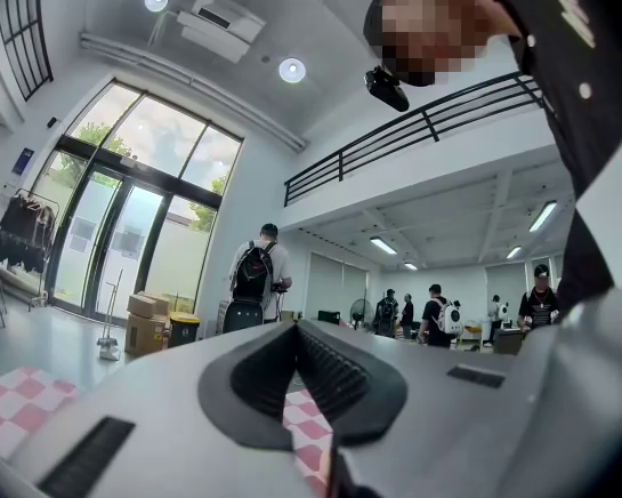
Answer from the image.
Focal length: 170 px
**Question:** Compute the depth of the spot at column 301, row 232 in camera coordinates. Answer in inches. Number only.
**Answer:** 165.5

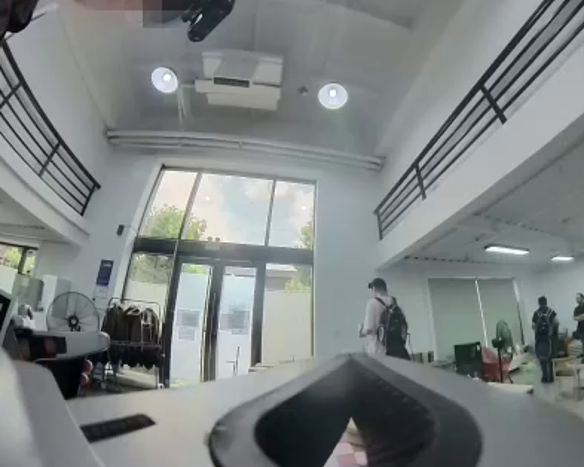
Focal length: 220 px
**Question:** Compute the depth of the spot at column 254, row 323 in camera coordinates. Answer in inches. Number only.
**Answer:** 149.4

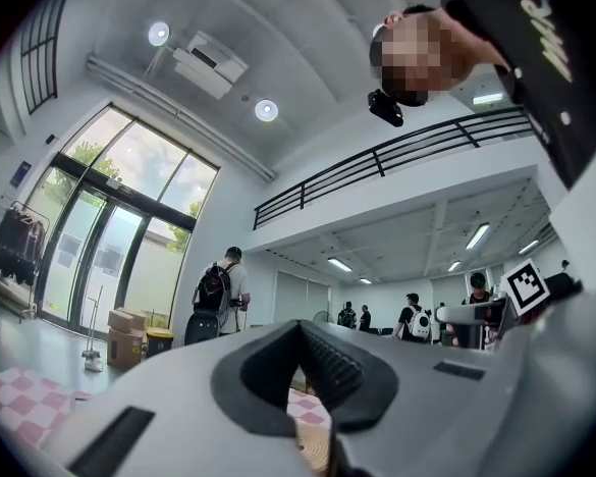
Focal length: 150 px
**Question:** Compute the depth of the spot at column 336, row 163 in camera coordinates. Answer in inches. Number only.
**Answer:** 112.6

